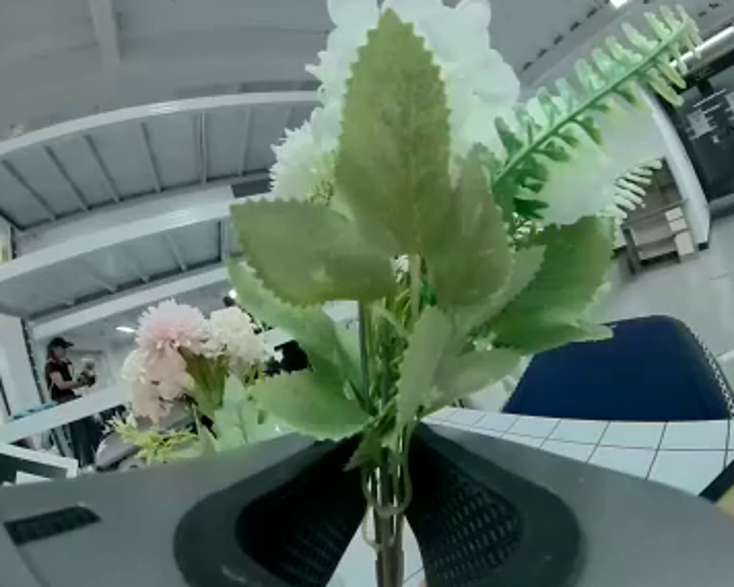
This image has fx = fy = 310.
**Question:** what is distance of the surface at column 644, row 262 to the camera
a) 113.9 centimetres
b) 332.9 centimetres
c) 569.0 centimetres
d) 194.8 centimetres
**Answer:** b) 332.9 centimetres

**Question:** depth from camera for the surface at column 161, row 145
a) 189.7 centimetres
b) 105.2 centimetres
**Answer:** b) 105.2 centimetres

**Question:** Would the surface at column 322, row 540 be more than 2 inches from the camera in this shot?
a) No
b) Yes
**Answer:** b) Yes

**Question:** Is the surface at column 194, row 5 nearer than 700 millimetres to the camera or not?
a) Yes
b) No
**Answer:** b) No

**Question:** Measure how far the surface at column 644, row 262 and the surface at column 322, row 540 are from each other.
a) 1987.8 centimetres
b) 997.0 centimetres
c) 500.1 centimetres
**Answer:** c) 500.1 centimetres

